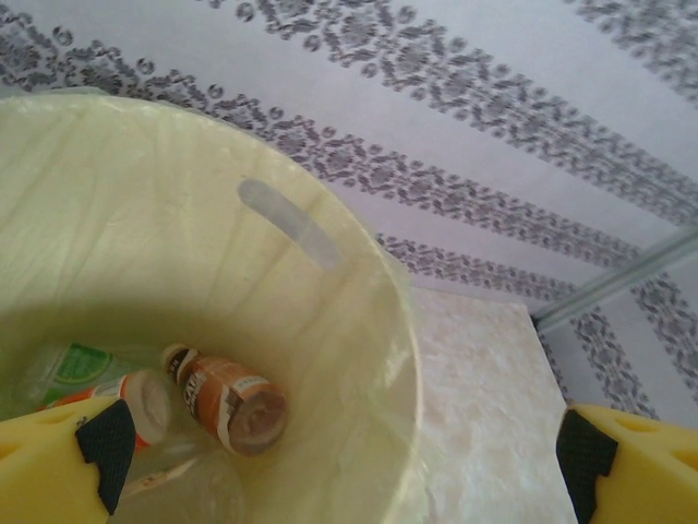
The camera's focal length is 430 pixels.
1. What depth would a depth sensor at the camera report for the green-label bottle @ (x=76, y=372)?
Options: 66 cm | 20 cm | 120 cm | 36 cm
36 cm
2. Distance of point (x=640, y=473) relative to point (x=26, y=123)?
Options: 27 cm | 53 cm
27 cm
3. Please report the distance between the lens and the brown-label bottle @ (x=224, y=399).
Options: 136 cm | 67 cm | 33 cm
33 cm
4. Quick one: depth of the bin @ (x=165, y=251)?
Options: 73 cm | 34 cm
34 cm
